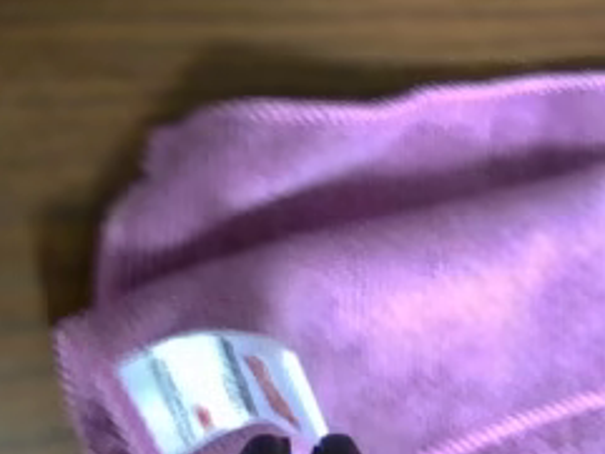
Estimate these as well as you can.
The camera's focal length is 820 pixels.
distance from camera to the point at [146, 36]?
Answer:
Somewhere near 17.6 cm.
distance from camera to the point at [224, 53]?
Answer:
Somewhere near 18.5 cm.
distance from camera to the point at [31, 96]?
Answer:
Somewhere near 16.6 cm.
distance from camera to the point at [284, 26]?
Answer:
Somewhere near 19.1 cm.
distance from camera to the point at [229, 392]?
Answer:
Somewhere near 15.7 cm.
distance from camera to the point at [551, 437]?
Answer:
Somewhere near 22.0 cm.
